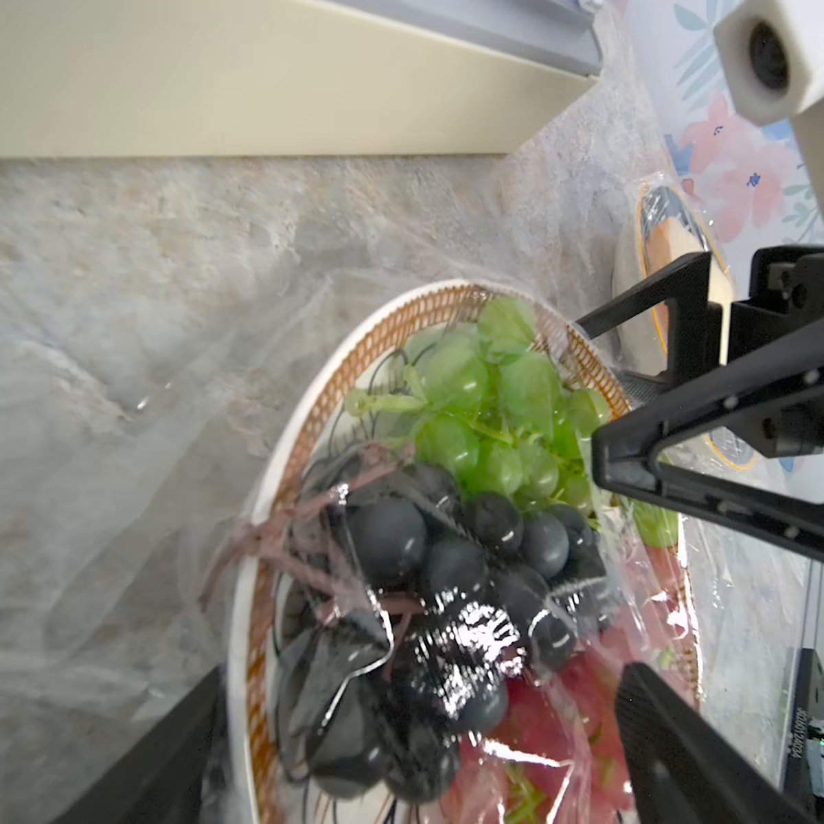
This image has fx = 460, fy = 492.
the plate near (286, 456) alignment move from the gripper's centerline:
left 1.2 inches / up 1.5 inches
the plate near (286, 456) approach depth from the gripper tips:
0.7 inches
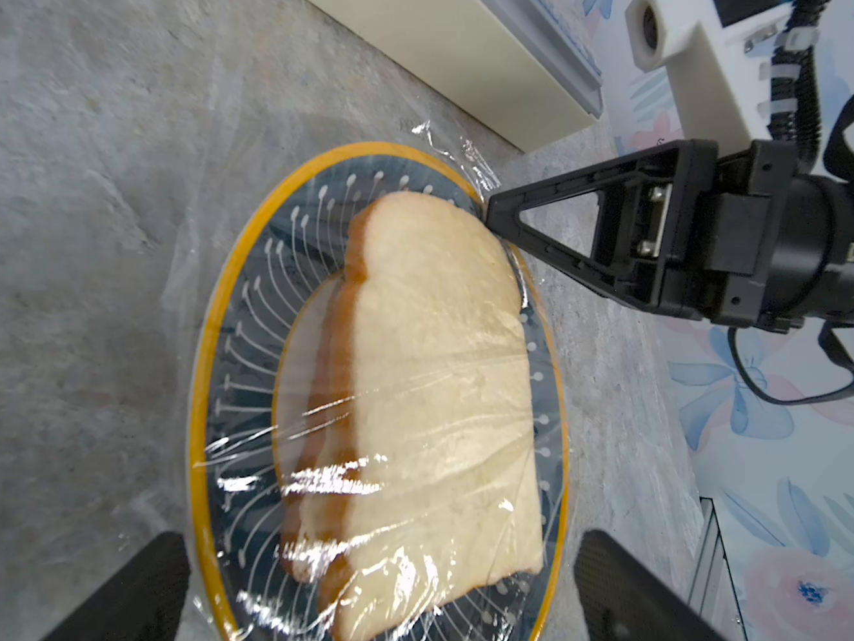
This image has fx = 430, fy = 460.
the wrap near (344, 477) approach depth from the gripper tips:
0.9 inches
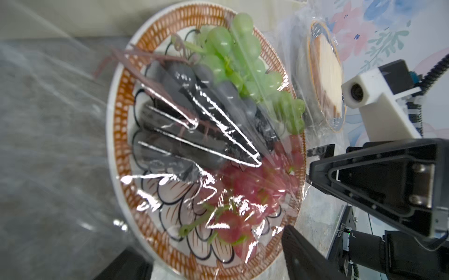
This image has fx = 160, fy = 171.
the round ceramic plate near (118, 116) approach depth from the gripper tips:
0.3 inches
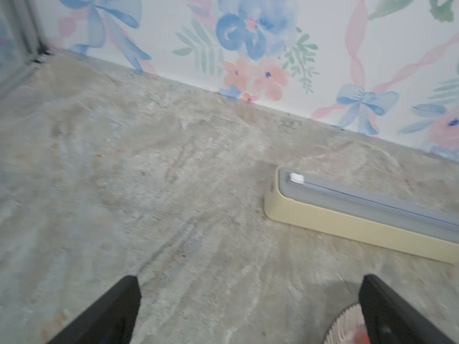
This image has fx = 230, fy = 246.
the long cream wrap box near (373, 216) approach depth from the gripper tips:
7.4 inches
